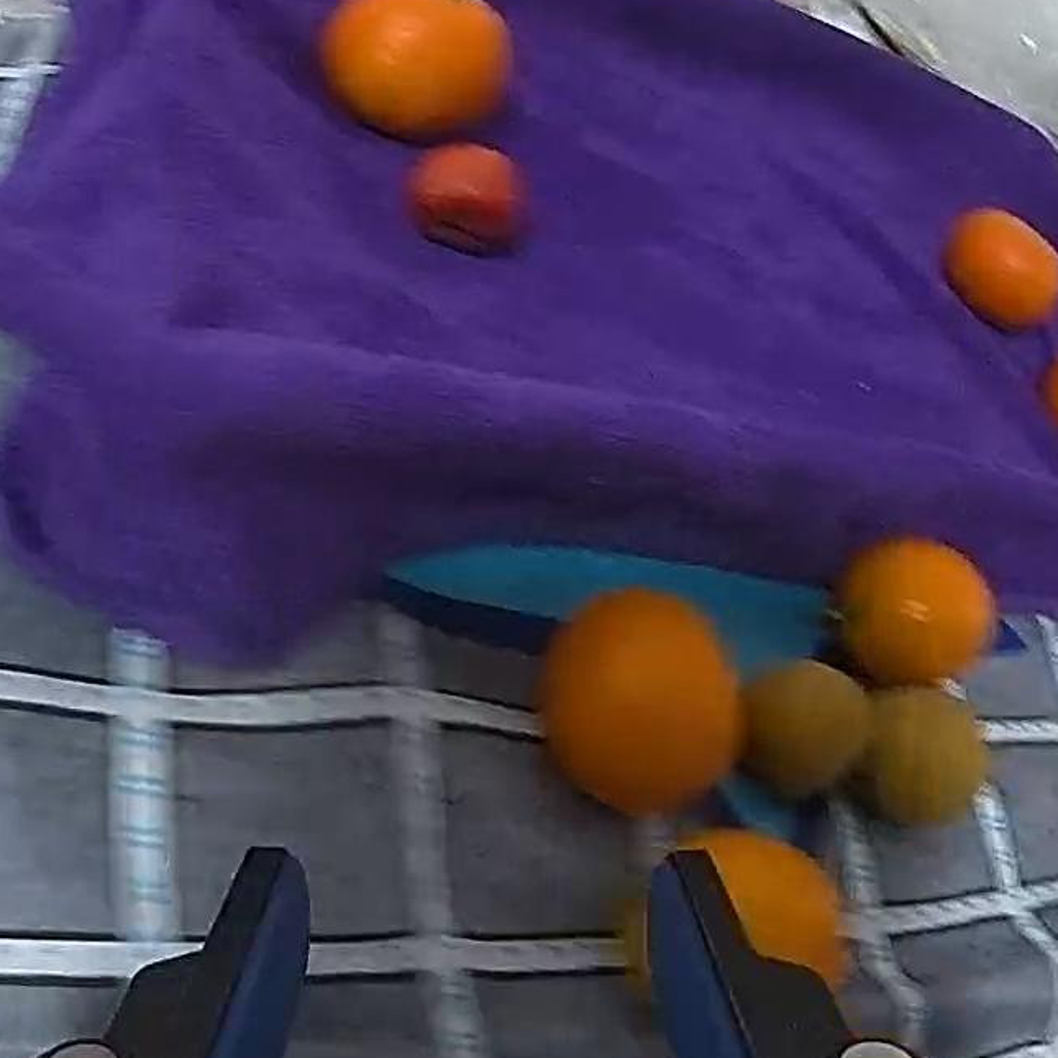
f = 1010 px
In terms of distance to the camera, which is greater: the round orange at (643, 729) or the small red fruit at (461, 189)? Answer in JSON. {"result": "small red fruit"}
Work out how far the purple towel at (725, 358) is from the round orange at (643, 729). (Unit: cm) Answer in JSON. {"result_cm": 11.3}
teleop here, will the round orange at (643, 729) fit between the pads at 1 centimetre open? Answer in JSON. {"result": false}
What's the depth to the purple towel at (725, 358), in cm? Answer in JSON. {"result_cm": 22.5}
